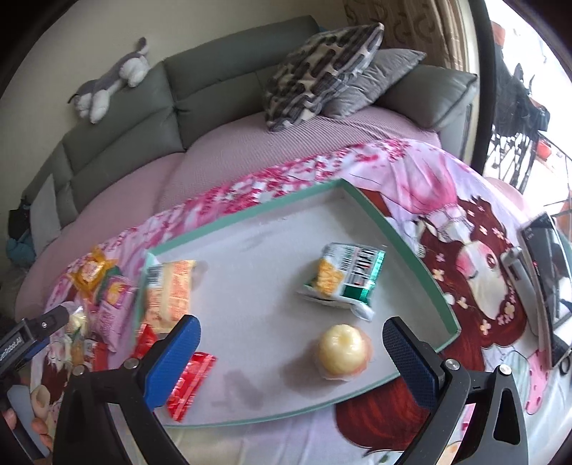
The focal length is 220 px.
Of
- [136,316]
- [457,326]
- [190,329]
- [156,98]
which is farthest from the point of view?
[156,98]

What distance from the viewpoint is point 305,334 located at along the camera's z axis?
0.183 m

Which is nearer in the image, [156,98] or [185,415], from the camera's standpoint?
[185,415]

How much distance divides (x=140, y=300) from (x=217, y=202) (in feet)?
0.681

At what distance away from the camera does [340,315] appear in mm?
187

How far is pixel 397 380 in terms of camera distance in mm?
136

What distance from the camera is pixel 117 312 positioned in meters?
0.221

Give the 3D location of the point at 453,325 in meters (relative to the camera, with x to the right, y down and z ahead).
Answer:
(0.127, 0.057, 0.129)

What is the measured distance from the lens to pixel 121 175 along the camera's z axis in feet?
2.521

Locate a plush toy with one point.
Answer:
(111, 82)

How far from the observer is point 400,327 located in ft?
0.295

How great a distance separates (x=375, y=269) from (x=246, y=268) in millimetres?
141

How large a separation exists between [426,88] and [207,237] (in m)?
0.665

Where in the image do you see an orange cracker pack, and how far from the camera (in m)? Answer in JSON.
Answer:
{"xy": [170, 293], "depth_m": 0.205}

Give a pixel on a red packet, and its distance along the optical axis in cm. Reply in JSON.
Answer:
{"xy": [188, 383], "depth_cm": 15.6}

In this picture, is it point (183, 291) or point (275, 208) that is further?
point (275, 208)

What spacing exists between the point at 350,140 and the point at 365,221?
0.929 feet

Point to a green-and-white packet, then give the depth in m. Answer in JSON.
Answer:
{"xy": [343, 279], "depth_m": 0.178}

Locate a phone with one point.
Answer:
(543, 283)

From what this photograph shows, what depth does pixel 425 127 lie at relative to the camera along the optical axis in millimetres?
440

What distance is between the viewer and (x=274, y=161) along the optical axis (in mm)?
419

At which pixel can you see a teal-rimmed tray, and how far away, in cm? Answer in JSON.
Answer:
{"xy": [250, 218], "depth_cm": 28.3}

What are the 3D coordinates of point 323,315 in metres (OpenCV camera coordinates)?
(0.030, 0.056, 0.191)
